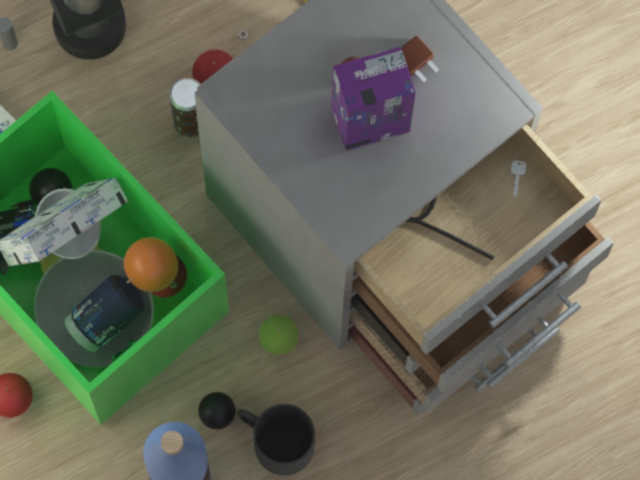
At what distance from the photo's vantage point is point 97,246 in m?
3.68

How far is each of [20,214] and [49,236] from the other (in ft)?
0.61

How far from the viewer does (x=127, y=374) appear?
3512mm

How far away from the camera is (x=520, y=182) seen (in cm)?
334.8

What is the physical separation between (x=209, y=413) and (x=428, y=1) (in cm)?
71.6

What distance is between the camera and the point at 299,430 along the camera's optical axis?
363.5 centimetres

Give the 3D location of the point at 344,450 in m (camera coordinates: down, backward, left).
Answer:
(0.317, -3.631, -0.037)

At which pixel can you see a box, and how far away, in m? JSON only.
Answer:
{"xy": [372, 98], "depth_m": 3.114}

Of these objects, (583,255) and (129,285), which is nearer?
(583,255)

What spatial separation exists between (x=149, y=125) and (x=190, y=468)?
0.65 m

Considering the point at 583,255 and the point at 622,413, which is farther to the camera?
the point at 622,413

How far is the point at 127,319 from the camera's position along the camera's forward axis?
3.60 m

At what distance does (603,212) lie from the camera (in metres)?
3.74

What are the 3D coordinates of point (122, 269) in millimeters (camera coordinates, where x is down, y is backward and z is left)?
(44, -3634, 297)

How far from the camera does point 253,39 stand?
3.81 metres

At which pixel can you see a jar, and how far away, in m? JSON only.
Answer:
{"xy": [104, 313], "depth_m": 3.583}

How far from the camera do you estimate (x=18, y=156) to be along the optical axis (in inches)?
143.06

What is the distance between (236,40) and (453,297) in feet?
2.35
